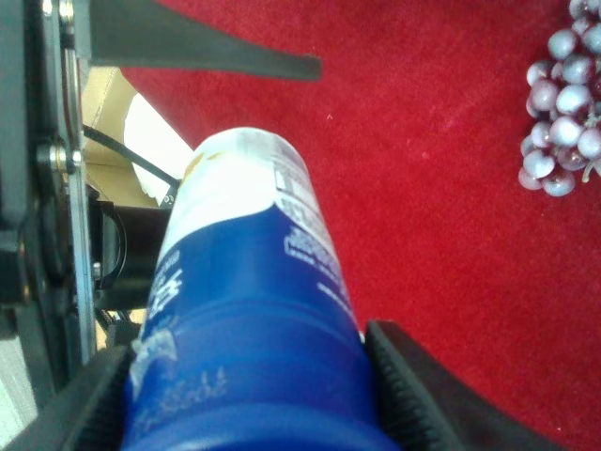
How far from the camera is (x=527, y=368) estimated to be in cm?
42.2

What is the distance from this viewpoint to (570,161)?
14.59 inches

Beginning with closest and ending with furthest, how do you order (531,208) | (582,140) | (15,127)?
1. (15,127)
2. (582,140)
3. (531,208)

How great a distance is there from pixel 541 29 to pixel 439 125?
96mm

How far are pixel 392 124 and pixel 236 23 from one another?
0.223 m

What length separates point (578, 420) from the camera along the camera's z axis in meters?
0.401

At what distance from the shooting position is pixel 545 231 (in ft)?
1.349

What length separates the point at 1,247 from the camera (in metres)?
0.152

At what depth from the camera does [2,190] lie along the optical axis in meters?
0.156

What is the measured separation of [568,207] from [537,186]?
2.9 cm

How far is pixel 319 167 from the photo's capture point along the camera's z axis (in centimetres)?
53.6

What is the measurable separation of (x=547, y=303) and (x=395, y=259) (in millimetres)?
125

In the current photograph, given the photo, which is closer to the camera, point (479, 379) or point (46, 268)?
point (46, 268)

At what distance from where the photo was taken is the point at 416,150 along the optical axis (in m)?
0.473

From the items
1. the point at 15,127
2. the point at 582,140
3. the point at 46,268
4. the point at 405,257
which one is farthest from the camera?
the point at 405,257

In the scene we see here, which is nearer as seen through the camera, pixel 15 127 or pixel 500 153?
pixel 15 127

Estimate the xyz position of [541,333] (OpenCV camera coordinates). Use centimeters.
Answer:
(16.8, 6.8, 41.5)

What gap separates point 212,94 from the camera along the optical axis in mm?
625

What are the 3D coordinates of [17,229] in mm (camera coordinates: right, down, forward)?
(-78, -2, 156)

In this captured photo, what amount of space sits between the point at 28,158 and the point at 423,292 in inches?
14.35

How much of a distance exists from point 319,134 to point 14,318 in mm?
392

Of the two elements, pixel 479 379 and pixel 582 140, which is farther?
pixel 479 379

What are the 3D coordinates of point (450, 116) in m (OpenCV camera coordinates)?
(0.113, -0.095, 0.454)
